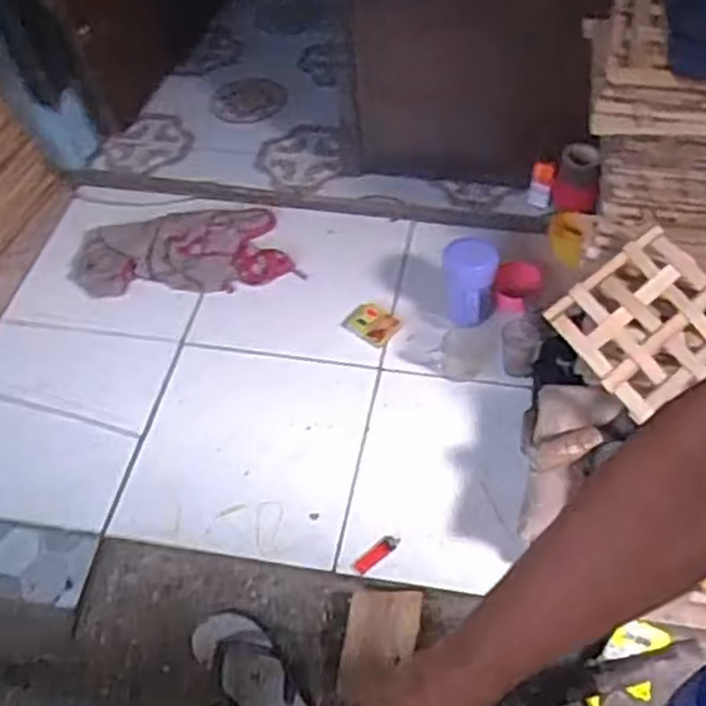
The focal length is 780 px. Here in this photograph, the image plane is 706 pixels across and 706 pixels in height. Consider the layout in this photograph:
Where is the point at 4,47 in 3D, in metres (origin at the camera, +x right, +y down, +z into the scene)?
(-0.630, -0.555, 1.438)

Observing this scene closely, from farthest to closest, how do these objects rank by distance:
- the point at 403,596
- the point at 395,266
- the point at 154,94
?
the point at 154,94 > the point at 395,266 > the point at 403,596

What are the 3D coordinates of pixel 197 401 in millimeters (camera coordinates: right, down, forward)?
(-279, 88, 1430)

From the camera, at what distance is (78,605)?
4.187 ft

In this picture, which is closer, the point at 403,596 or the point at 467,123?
the point at 403,596

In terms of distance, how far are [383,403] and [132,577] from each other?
501mm

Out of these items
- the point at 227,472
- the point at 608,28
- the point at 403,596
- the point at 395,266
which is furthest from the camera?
the point at 395,266

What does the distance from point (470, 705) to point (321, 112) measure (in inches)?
56.98

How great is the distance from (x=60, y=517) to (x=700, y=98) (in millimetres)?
1184

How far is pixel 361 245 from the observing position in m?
1.58

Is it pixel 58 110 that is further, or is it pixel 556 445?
pixel 58 110

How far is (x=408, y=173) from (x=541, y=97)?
348 mm

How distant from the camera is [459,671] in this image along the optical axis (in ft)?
1.44

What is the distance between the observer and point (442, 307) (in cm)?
150.6

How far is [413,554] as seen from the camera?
1.26 meters

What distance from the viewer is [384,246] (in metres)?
1.58

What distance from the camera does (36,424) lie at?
1429 mm

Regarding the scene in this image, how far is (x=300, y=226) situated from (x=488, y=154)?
1.666ft

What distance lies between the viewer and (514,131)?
174.9cm

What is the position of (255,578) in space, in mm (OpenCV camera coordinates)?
(-156, 362, 1273)

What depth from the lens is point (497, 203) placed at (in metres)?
1.57

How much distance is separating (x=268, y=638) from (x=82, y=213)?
960mm

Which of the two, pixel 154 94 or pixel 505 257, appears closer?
pixel 505 257
